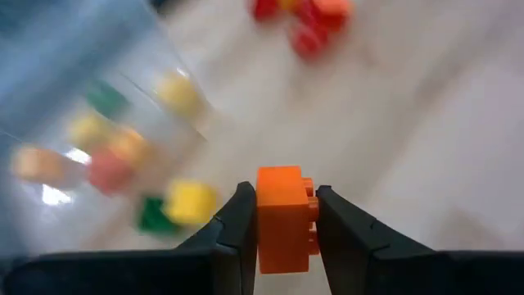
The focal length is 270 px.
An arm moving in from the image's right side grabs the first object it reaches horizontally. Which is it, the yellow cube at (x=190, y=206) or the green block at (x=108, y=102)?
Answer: the yellow cube
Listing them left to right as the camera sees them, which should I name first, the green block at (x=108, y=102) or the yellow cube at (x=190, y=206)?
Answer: the green block
